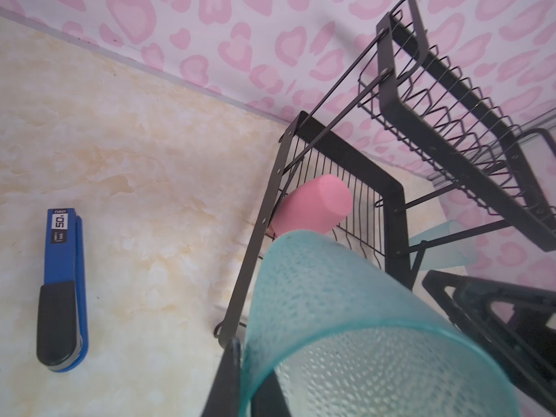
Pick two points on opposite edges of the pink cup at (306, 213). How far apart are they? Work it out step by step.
True size ≈ 12.0 cm
Endpoints: (275, 234), (347, 187)
Apparent size = √((347 − 275)² + (234 − 187)²) = 86 px
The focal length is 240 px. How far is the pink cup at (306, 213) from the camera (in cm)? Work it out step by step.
Distance = focal length × true size ÷ apparent size = 240 × 12.0 ÷ 86 = 33.5 cm
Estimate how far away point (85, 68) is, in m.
0.376
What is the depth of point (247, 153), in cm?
45.4
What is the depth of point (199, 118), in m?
0.436
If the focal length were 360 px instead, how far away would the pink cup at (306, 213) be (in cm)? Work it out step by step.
Distance = focal length × true size ÷ apparent size = 360 × 12.0 ÷ 86 = 50.2 cm
